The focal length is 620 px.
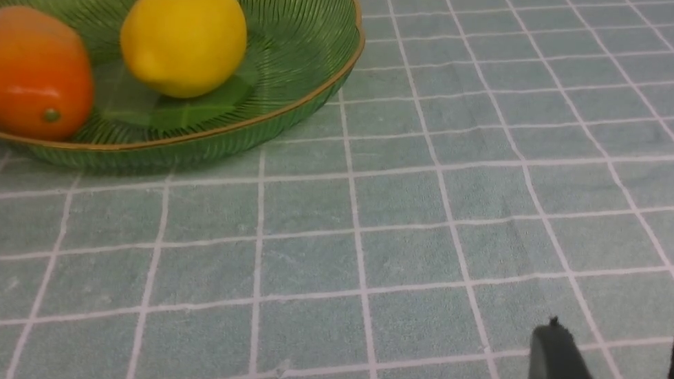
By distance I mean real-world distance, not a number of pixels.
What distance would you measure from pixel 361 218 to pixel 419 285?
5.3 cm

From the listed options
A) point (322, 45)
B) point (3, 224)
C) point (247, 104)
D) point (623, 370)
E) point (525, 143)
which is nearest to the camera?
point (623, 370)

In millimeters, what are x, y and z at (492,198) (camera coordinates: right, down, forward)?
(82, 5, 325)

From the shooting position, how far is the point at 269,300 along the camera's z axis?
279 millimetres

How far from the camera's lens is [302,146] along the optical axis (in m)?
0.368

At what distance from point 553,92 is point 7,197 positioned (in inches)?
12.84

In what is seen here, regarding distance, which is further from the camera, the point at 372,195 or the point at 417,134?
the point at 417,134

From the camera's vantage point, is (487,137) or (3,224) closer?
(3,224)

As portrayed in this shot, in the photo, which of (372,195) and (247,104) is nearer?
(372,195)

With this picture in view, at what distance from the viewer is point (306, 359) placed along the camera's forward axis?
254 millimetres

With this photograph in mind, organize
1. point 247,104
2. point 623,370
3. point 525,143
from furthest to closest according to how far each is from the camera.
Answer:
point 247,104
point 525,143
point 623,370

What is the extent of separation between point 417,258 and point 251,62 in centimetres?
21.8

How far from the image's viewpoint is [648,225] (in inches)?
11.93

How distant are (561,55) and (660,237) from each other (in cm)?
18.6

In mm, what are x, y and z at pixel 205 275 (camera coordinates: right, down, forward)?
(-61, 40, 293)

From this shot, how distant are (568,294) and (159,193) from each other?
21.4cm

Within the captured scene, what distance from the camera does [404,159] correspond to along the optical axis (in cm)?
35.5

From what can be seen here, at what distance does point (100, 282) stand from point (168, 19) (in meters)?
0.161

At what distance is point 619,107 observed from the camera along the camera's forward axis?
385 millimetres

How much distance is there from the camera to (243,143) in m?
0.341

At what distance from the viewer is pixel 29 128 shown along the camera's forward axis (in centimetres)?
34.3

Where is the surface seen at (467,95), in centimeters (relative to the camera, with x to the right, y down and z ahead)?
(8.5, -6.1, 40.5)

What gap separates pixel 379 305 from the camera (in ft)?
0.897
